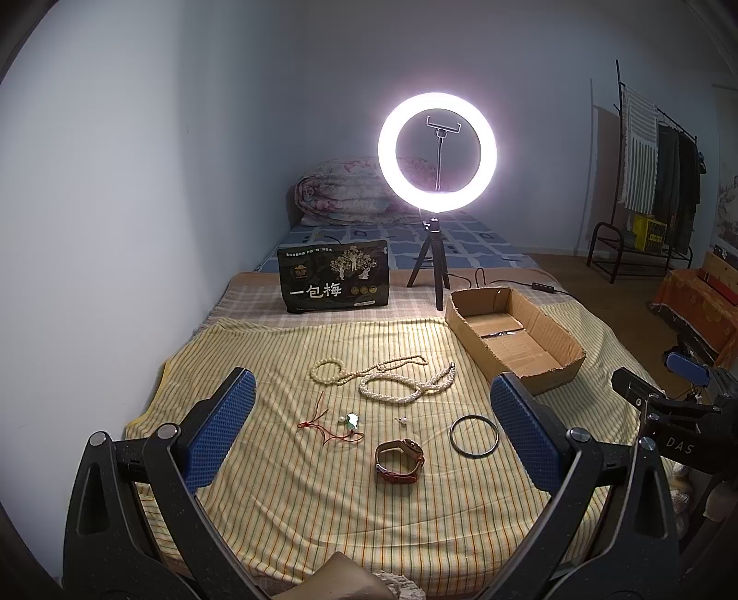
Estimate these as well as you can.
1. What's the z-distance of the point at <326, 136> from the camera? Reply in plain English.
Along the camera's viewing axis, the point at <326, 136> is 1562 mm out.
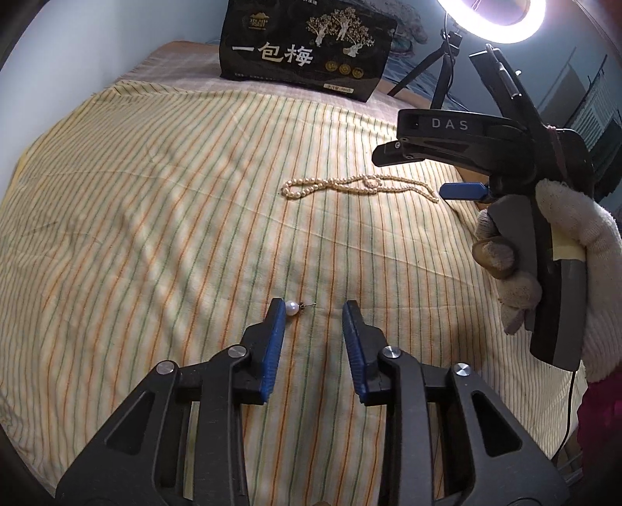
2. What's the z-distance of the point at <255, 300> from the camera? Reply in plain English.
Along the camera's viewing axis, the point at <255, 300> is 125 mm out.
